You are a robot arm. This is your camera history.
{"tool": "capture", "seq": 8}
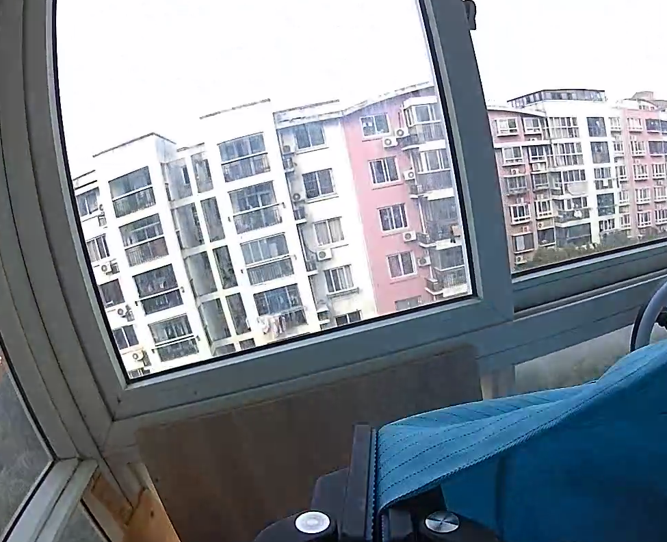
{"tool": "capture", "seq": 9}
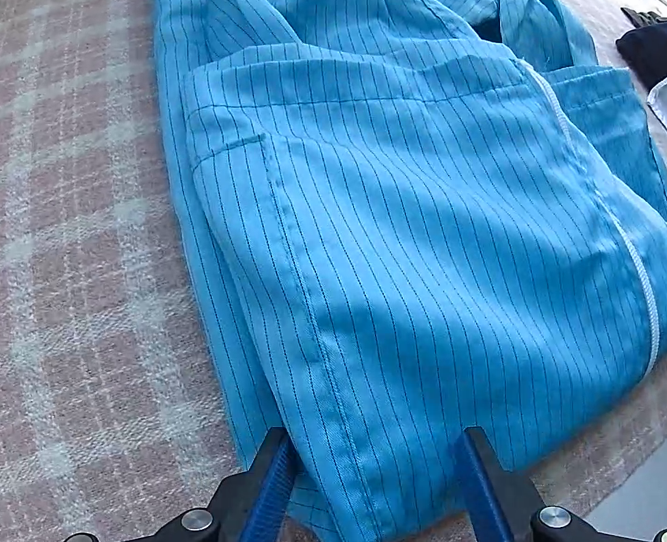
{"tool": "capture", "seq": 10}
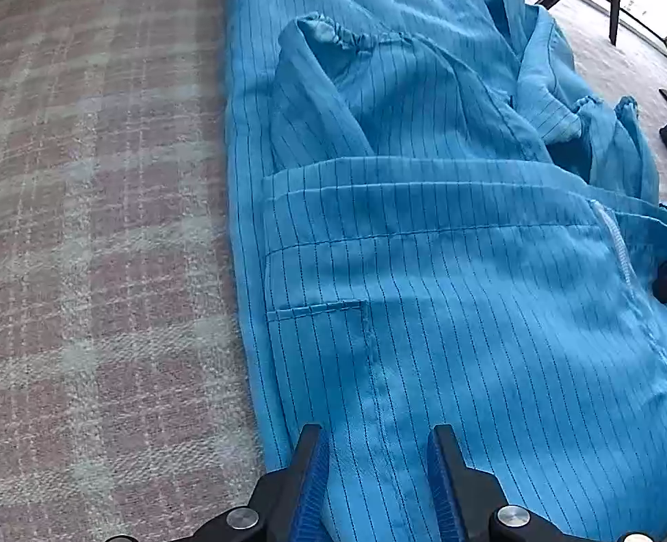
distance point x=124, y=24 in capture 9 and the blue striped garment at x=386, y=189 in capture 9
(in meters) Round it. 0.18 meters.
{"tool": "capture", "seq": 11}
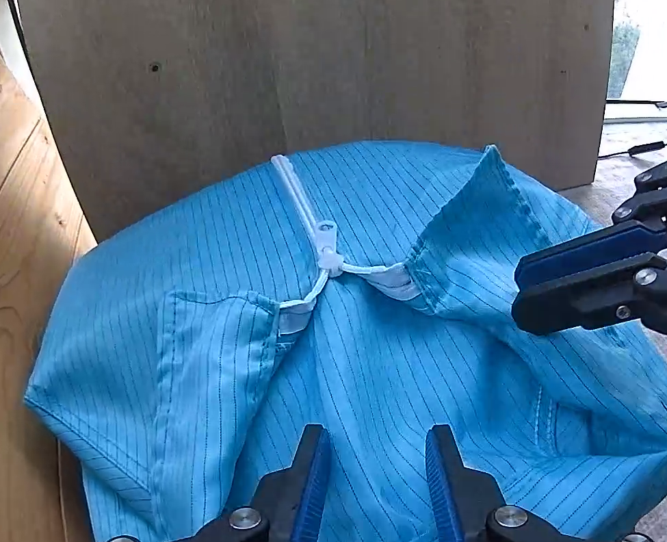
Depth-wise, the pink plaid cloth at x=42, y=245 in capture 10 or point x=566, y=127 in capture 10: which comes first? The pink plaid cloth at x=42, y=245 in capture 10.
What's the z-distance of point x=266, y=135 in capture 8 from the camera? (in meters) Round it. 0.55 meters.
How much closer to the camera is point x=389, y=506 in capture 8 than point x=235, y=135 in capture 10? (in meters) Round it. 0.09 meters.
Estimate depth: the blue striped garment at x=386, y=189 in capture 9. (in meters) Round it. 0.14 meters.
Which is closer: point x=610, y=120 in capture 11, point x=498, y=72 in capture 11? Point x=498, y=72 in capture 11.
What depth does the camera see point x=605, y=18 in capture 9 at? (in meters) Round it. 0.39 meters.
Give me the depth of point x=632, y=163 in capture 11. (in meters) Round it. 0.54 meters.
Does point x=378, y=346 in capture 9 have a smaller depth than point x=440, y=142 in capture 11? Yes.
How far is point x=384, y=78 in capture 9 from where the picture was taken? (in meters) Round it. 0.16 meters.
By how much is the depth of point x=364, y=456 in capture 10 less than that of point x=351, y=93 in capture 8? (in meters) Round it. 0.43 meters.
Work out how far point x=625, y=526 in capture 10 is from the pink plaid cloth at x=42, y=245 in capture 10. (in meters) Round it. 0.26 meters.
